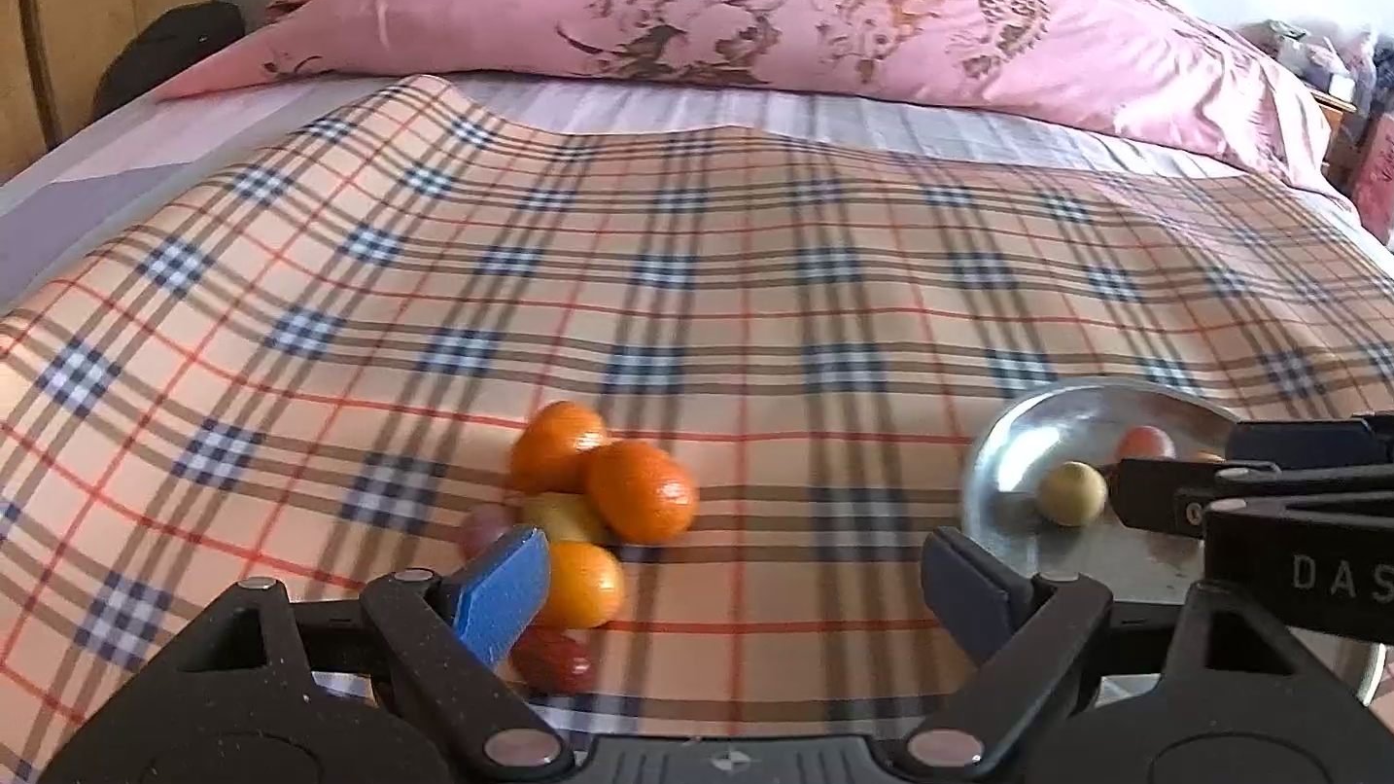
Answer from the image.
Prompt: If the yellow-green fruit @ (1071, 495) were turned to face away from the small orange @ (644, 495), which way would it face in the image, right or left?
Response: right

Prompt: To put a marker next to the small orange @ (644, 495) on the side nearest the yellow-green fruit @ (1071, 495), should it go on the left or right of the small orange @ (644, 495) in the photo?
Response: right

